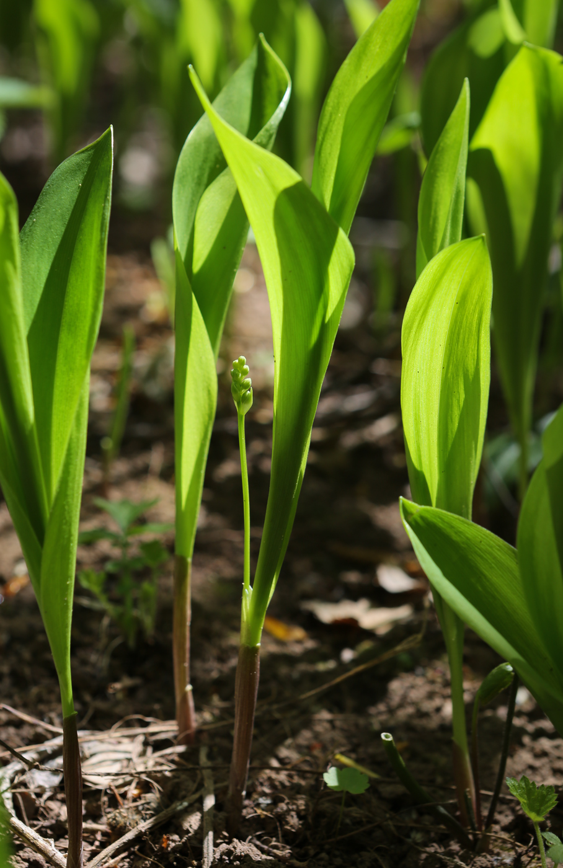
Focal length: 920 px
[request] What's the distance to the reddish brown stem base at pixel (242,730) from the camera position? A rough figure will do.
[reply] Somewhere near 25 cm.
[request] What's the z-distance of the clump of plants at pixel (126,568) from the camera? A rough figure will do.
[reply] Roughly 31 cm.
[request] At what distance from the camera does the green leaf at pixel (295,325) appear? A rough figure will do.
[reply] Around 22 cm.
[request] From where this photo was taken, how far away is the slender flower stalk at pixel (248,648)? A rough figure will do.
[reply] It's about 24 cm away.
